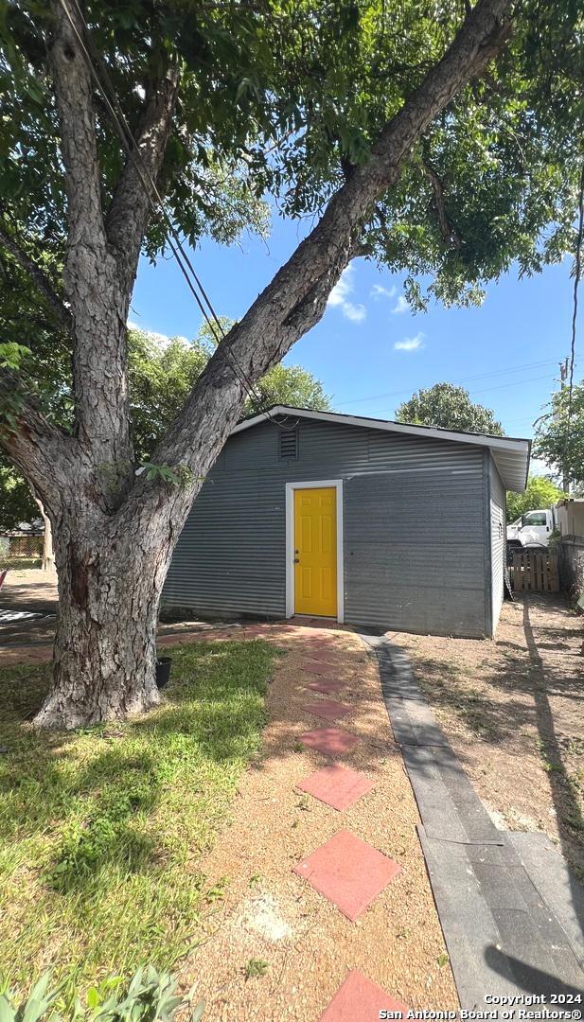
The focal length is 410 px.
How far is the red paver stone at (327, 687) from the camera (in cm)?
377.0
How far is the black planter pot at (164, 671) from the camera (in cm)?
340.4
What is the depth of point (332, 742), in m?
2.787
